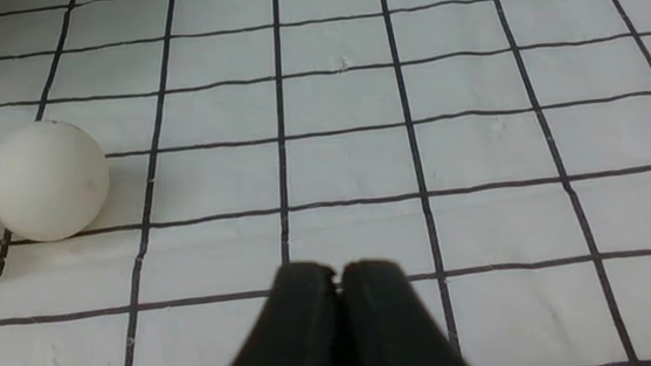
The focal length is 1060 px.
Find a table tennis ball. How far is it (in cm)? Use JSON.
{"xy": [44, 172], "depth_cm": 34.8}
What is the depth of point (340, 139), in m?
0.392
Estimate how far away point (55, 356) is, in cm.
32.1
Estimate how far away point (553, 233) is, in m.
0.340
